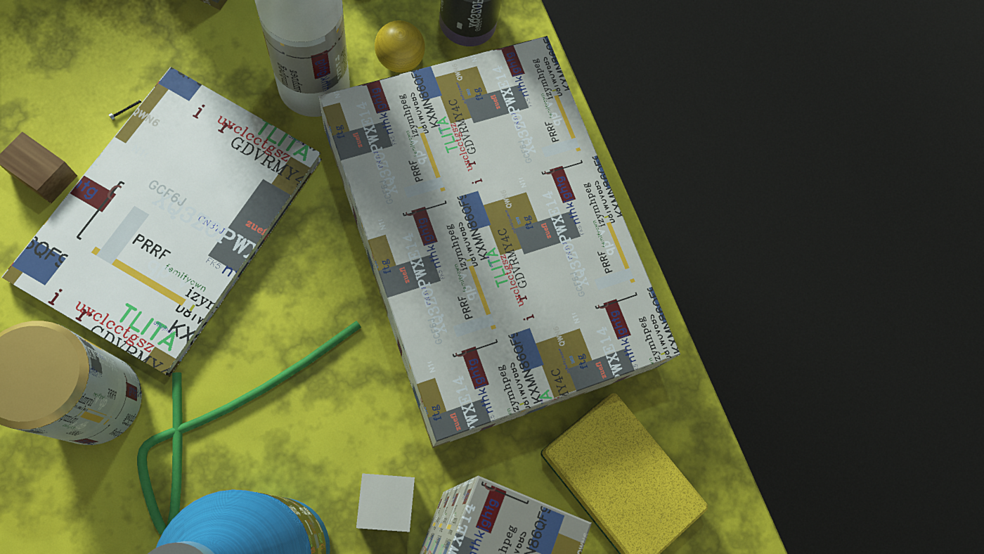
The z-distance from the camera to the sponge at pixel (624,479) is twenty-four inches.
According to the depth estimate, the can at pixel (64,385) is twenty inches from the camera.
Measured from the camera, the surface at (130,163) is twenty-six inches away.
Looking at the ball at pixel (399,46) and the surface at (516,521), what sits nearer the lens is the surface at (516,521).
